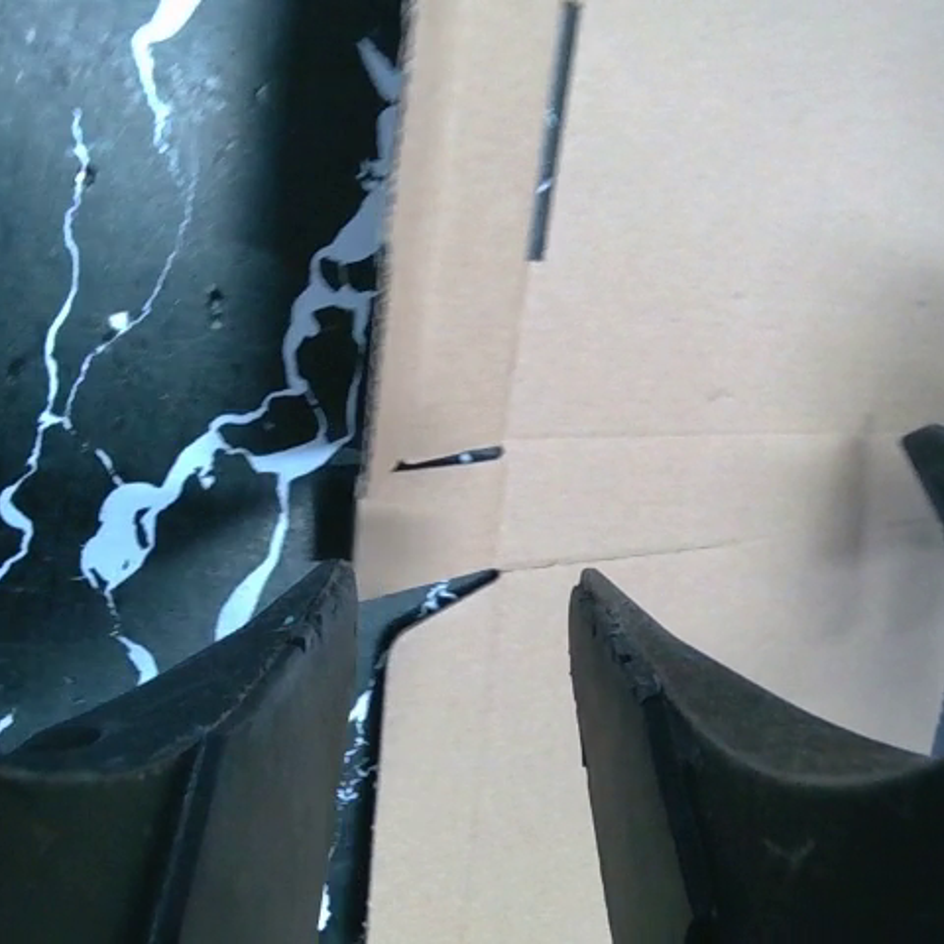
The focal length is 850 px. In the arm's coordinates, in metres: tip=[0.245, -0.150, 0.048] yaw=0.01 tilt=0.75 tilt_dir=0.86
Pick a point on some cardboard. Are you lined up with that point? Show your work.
Cardboard: pixel (756, 319)
Going straight down, the gripper lands at: (373, 518)
Offset right in the image ≈ 0.107 m
Offset up in the image ≈ 0.033 m
Image right, in the arm's axes = (cos(yaw), sin(yaw)) = (cos(0.01), sin(0.01)) = (1.000, 0.010)
Image up, in the arm's axes = (-sin(yaw), cos(yaw)) = (-0.010, 1.000)
Move = offset right × image right + offset up × image up = 0.107 × (1.000, 0.010) + 0.033 × (-0.010, 1.000) = (0.107, 0.034) m
Target = tip + move = (0.245, -0.150) + (0.107, 0.034) = (0.352, -0.116) m
Length of the move = √(0.107² + 0.034²) = 0.112 m
Lined up (within 0.02 m)? 0.112 ≥ 0.02, so no
